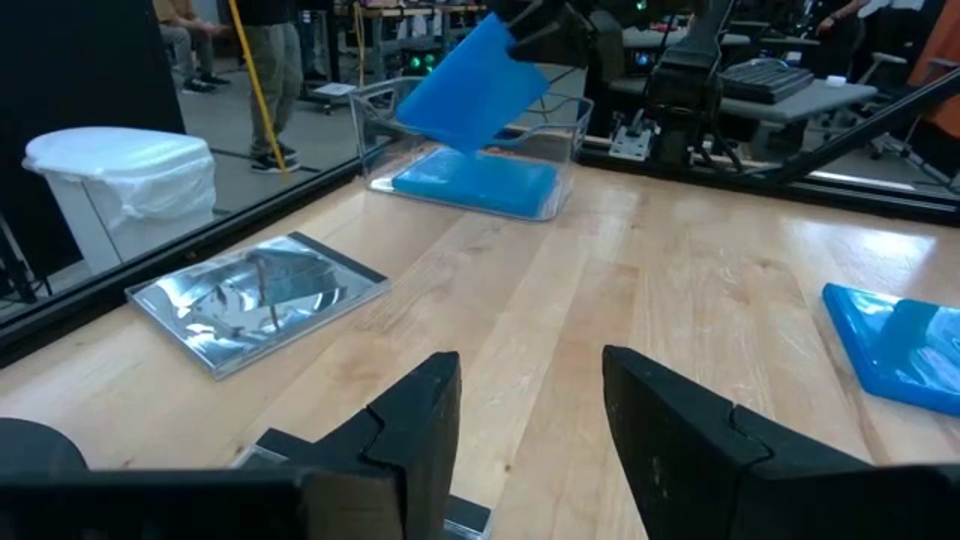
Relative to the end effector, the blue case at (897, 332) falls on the right.
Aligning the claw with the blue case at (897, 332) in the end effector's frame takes 11.5 in right and 4.1 in down.
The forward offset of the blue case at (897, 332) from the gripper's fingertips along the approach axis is 8.7 in.
